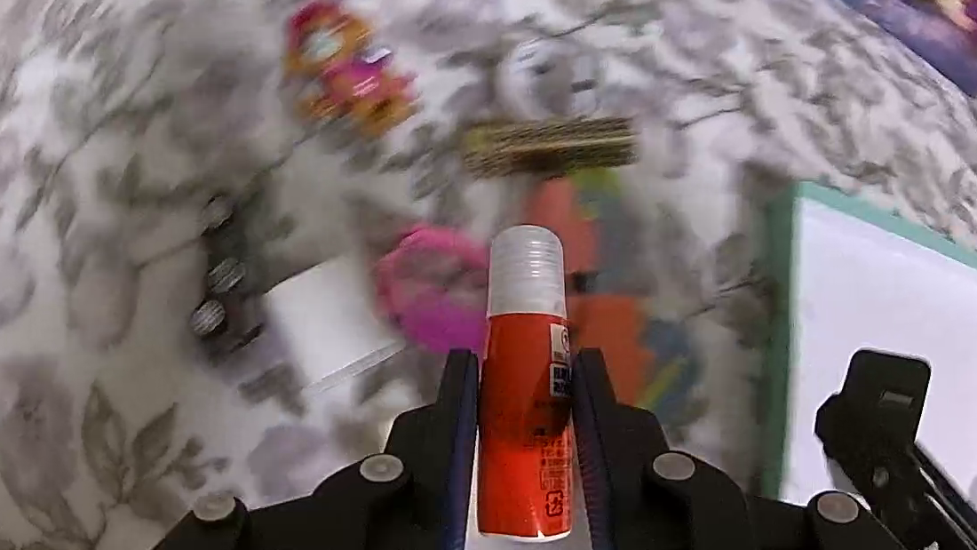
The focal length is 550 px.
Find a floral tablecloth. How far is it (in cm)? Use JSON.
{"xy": [77, 148], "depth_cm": 22.2}
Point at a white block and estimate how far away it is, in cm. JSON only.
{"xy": [326, 317], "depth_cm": 20.0}
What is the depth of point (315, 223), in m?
0.240
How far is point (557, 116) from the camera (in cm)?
29.2
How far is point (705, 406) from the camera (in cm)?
24.5
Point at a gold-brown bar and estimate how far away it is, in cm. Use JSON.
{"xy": [548, 144], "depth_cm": 25.0}
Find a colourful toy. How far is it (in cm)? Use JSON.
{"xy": [344, 68], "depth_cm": 25.0}
